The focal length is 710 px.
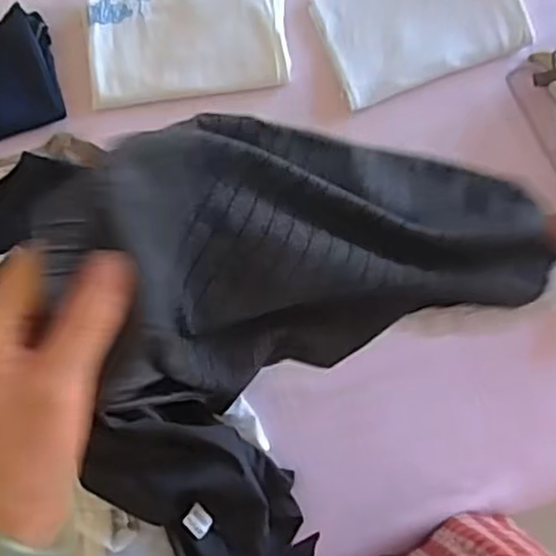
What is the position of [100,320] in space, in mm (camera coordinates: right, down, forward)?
(-73, 18, 287)

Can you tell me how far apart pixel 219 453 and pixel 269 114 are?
416mm

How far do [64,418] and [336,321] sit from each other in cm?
19.7

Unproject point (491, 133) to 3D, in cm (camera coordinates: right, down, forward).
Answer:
(25.4, -17.1, 86.5)

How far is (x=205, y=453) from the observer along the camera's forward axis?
0.762m

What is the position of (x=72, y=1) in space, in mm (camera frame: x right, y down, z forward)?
(-270, -360, 937)

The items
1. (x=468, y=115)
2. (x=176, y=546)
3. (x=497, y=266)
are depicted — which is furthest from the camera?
(x=468, y=115)

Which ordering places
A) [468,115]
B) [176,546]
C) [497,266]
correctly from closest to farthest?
[497,266]
[176,546]
[468,115]

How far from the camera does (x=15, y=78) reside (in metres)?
0.878

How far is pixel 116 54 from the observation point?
89.8cm

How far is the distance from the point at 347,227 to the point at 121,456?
17.98 inches

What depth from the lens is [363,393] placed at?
0.854m

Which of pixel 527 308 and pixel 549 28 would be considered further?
pixel 549 28

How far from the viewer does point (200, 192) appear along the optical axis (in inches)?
14.64

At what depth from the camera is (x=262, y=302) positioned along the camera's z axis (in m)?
0.384

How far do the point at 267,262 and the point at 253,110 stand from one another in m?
0.548

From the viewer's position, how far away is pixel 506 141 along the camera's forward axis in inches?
33.98

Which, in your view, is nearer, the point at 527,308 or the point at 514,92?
the point at 527,308

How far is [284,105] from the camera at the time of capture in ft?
2.917

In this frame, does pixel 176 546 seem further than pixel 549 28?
No

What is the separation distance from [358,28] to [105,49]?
0.318 meters

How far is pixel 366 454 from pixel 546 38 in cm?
55.4

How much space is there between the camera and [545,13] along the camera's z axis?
917 mm
